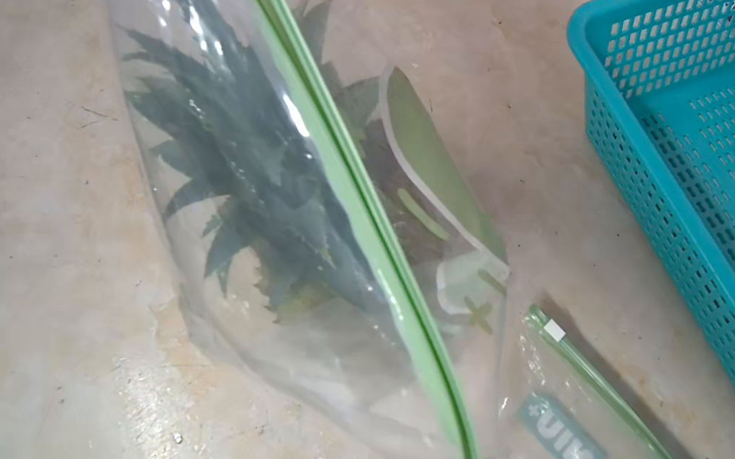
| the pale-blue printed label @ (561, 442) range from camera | 319 millimeters. |
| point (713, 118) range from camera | 408 millimeters. |
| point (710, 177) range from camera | 383 millimeters. |
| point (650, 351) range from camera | 333 millimeters. |
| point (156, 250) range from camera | 427 millimeters. |
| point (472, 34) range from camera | 486 millimeters. |
